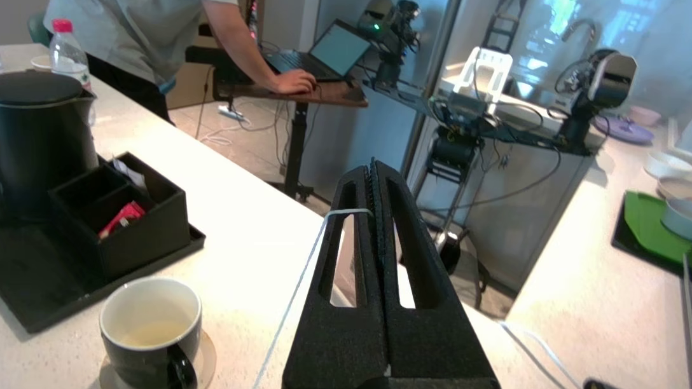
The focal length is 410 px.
how far is it point (544,60) to point (656,277)
(Unit: meters) Number only.
1.42
Is distance camera to point (488,47) smaller than 0.9m? Write 1 for yes and 0 for no.
0
Could you check which is nearer to the camera, point (544,60) or point (656,277)?
point (656,277)
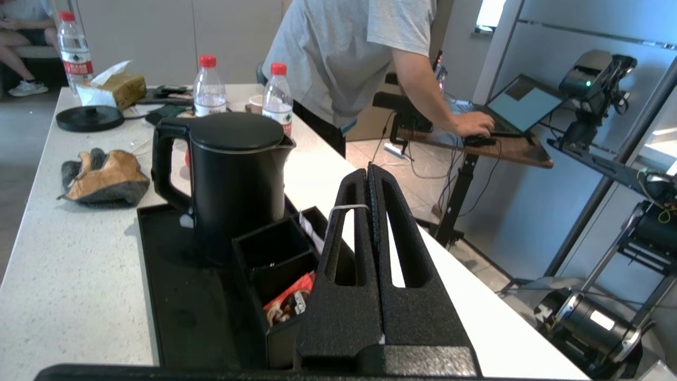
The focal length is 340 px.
how far is it point (24,311) to point (244,236)
(Unit: meters) Number only.
0.27
Is distance camera to point (148,178) smaller than 0.3m? Write 1 for yes and 0 for no.
0
Could you check which is nearer to the camera, point (244,236) or point (642,291)?
point (244,236)
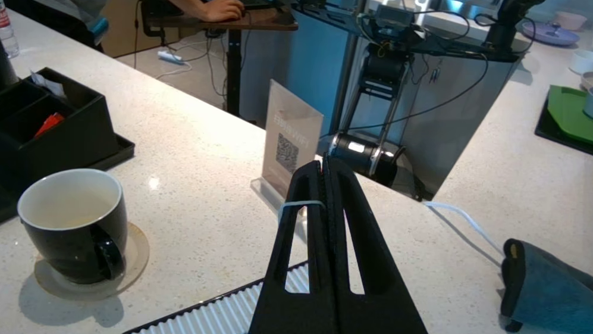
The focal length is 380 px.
how far is it point (153,57) to point (232,276)
(Unit: meters) Number only.
2.78
Is distance camera to point (170,76) smaller than 1.6m? Write 1 for yes and 0 for no.
0
Could you check which is nearer to the camera, point (153,57) or point (232,276)?
point (232,276)
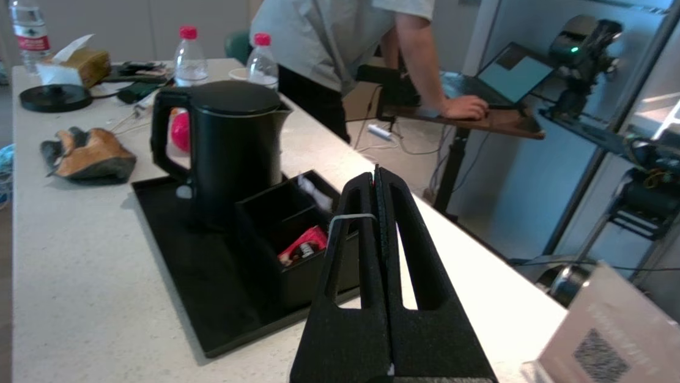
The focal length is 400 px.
how far is it point (133,210) to point (551,12)
(Unit: meters) Number only.
1.61
Is distance camera to point (551,12) smaller than 1m? Write 1 for yes and 0 for no.
0
Could you check which is nearer to the camera, point (133,210) or point (293,219)?
point (293,219)
